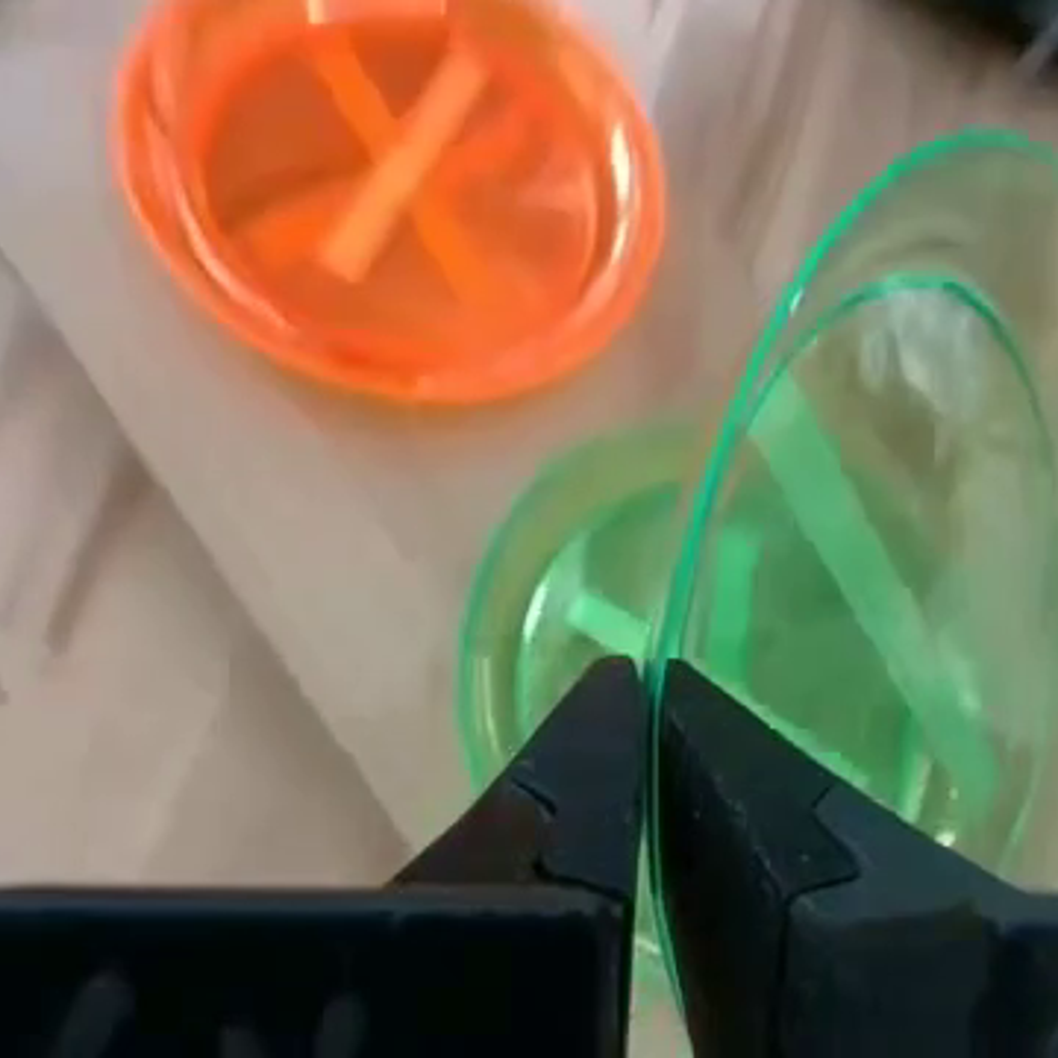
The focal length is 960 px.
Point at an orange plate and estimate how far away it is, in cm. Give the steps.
Location: (392, 218)
Edge pixels: (127, 201), (662, 201)
Apparent span = 662 − 127 = 535 px
Real span ≈ 16.7 cm
Distance = focal length × real span / apparent span = 960 × 16.7 / 535 = 30.0 cm
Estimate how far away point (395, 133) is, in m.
0.309
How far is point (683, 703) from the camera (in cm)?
8.9
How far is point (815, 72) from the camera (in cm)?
45.1
